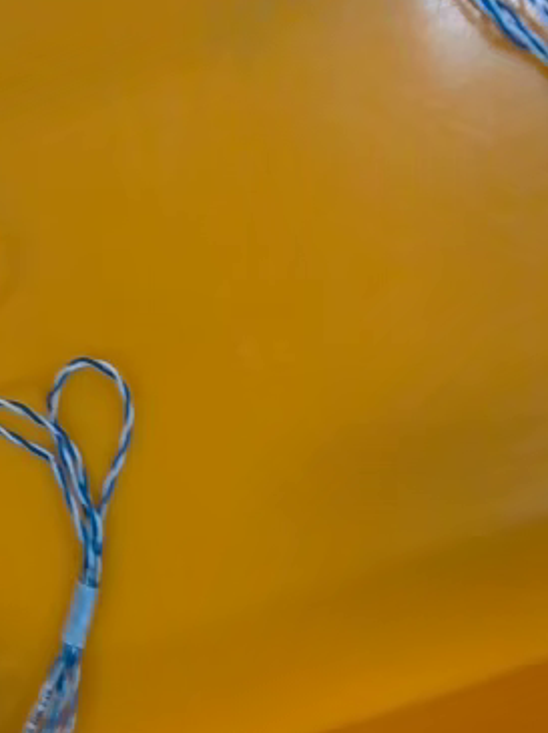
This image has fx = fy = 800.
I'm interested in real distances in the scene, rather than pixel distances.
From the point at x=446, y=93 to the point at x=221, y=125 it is 6 cm.
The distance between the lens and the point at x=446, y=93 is 21 cm.
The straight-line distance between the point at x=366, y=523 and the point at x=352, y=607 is 3 cm.
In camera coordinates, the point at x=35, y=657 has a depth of 22 cm.
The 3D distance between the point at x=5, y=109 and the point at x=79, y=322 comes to 5 cm.
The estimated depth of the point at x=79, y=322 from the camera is 20 cm.
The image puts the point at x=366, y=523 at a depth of 23 cm.
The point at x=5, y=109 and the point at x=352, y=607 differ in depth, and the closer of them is the point at x=5, y=109.
